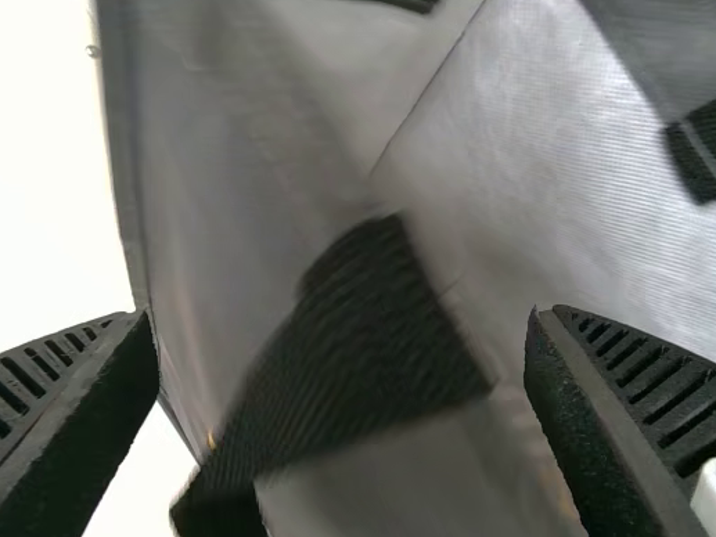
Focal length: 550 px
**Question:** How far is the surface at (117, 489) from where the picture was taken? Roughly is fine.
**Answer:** 394mm

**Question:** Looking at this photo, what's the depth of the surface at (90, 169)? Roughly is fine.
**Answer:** 491mm

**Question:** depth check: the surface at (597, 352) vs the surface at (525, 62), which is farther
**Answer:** The surface at (525, 62)

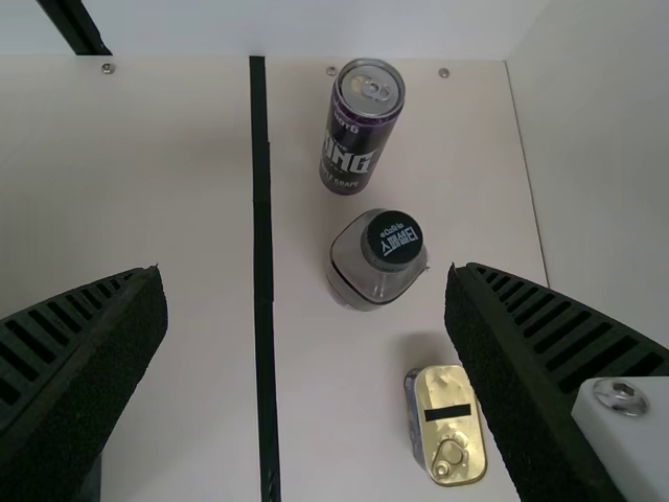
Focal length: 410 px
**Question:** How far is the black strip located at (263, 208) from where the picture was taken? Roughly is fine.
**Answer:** 440mm

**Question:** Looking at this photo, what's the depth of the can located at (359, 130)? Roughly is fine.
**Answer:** 324mm

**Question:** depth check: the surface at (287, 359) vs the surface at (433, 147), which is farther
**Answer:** The surface at (433, 147)

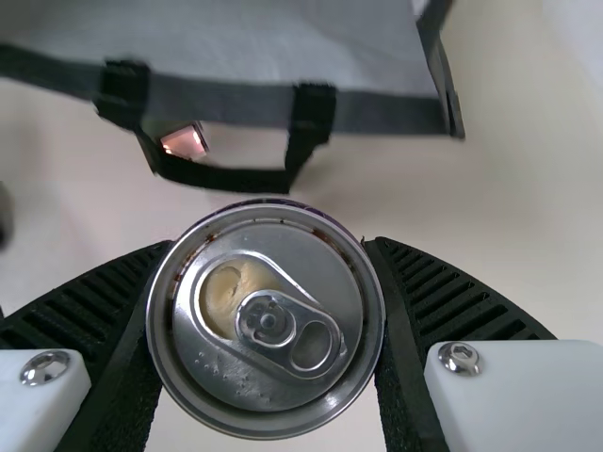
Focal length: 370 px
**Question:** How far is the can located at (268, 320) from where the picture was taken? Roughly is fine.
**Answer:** 85mm

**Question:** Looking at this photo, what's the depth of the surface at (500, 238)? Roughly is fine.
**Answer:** 344mm

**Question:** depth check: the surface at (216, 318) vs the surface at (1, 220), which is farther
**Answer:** The surface at (1, 220)

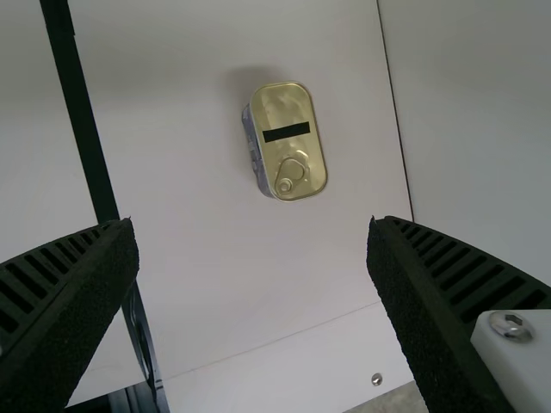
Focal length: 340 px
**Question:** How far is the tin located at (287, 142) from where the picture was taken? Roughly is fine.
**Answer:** 294mm

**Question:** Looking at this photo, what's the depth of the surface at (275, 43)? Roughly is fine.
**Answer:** 332mm

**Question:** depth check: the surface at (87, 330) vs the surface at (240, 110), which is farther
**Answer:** The surface at (240, 110)

